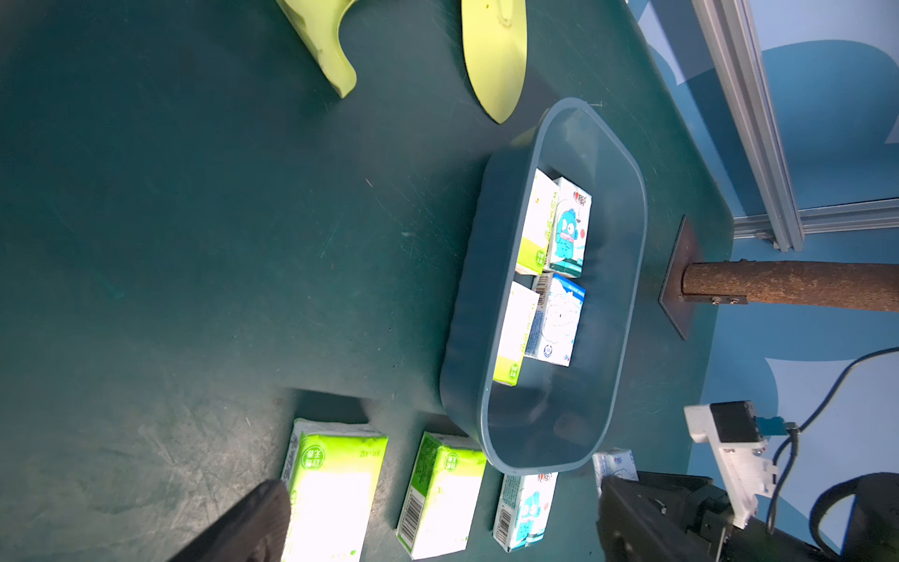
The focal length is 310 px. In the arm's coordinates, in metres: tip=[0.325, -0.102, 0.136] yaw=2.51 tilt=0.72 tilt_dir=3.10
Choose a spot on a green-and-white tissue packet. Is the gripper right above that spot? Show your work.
Green-and-white tissue packet: pixel (438, 491)
Spot straight below the gripper: (328, 372)
Gap right in the image ≈ 0.064 m
Gap up in the image ≈ -0.084 m
Image right, in the arm's axes = (cos(yaw), sin(yaw)) = (cos(2.51), sin(2.51)) = (-0.807, 0.590)
Image up, in the arm's axes = (-sin(yaw), cos(yaw)) = (-0.590, -0.807)
Move = gap right × image right + gap up × image up = 0.064 × (-0.807, 0.590) + (-0.084) × (-0.590, -0.807) = (-0.002, 0.106) m
New position = tip + move = (0.325, -0.102) + (-0.002, 0.106) = (0.323, 0.004) m
Length of the move = √((-0.002)² + 0.106²) = 0.106 m
Lined up (within 0.02 m)? 0.106 ≥ 0.02, so no
